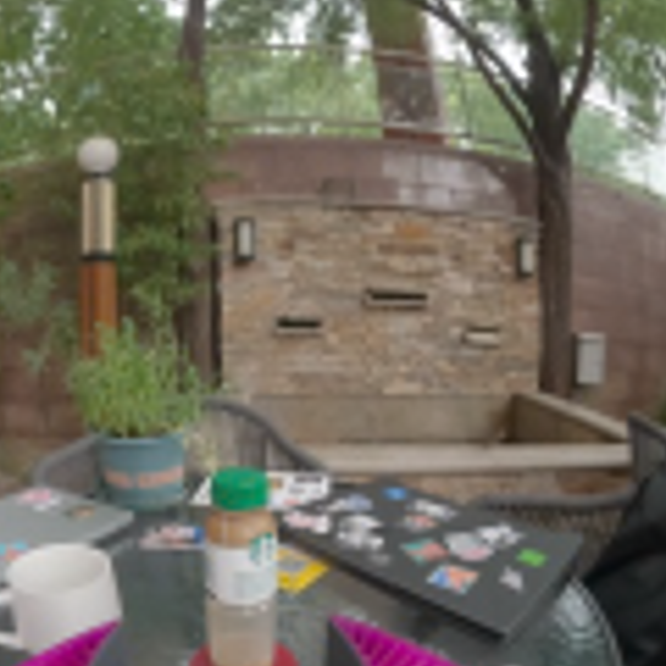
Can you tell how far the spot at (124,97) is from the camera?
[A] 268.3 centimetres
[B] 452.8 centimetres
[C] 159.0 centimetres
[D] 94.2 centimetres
[A] 268.3 centimetres
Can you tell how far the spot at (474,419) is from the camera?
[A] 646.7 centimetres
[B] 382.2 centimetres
[B] 382.2 centimetres
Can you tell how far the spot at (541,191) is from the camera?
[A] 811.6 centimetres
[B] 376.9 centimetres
[B] 376.9 centimetres
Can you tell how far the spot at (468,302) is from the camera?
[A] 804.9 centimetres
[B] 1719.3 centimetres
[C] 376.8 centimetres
[C] 376.8 centimetres
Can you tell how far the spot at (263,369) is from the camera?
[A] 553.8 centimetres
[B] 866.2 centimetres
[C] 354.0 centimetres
[C] 354.0 centimetres
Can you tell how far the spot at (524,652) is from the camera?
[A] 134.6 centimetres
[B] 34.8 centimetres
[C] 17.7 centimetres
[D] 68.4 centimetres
[B] 34.8 centimetres
